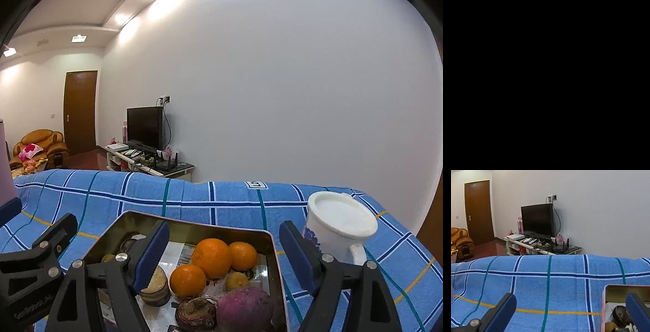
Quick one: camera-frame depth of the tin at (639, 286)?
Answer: 187 mm
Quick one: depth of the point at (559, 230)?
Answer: 1784 mm
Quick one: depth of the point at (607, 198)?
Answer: 1145 mm
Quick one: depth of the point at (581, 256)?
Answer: 293 mm
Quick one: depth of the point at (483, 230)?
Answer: 3977 mm
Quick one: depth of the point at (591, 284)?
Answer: 246 mm
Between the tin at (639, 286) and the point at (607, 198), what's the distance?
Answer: 1193 mm
